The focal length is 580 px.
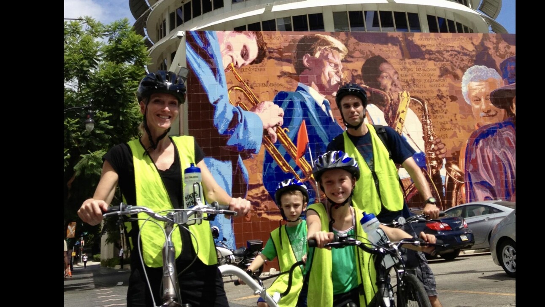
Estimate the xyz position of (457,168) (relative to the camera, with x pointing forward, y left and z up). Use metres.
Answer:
(22.58, -7.18, -0.60)

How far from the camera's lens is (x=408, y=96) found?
22.8m

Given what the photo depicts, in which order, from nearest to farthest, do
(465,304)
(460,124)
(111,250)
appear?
(465,304) < (460,124) < (111,250)

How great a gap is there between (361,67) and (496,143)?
6.20m

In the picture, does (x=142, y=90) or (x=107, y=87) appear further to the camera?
(x=107, y=87)

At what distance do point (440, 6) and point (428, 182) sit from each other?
503 inches

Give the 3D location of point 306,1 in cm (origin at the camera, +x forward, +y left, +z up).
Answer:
(2934, -173, 765)

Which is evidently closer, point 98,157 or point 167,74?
point 167,74

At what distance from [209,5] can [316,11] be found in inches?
238

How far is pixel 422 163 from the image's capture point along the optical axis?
22438 mm

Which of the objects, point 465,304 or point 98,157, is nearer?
point 465,304

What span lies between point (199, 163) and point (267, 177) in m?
17.5

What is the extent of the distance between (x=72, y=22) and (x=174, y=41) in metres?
8.69

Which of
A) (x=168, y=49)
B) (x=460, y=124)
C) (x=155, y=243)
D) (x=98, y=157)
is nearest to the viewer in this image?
(x=155, y=243)

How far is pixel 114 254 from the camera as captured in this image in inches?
2221

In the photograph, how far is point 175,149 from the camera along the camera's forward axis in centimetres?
364

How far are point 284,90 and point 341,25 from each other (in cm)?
921

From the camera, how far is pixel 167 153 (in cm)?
363

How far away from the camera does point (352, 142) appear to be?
4664 mm

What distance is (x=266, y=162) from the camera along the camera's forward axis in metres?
21.3

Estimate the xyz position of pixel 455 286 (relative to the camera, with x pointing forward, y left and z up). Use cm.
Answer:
(994, -312, -227)

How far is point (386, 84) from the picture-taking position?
899 inches

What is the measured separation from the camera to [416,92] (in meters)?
23.0
